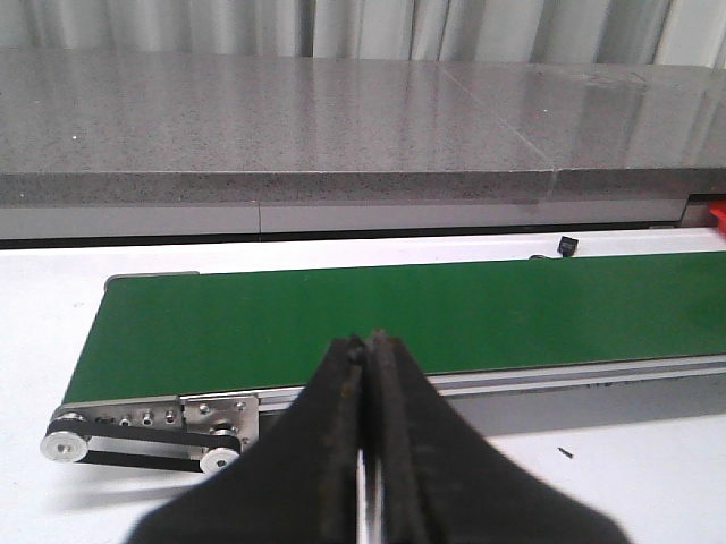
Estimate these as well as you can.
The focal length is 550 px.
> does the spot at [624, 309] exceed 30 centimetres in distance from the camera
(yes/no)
yes
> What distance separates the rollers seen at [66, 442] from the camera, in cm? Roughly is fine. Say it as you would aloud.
thirty-five centimetres
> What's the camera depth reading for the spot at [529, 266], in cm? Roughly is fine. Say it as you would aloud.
fifty-five centimetres
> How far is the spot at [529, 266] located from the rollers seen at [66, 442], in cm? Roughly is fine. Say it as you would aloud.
forty-one centimetres
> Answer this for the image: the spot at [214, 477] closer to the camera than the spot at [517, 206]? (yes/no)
yes
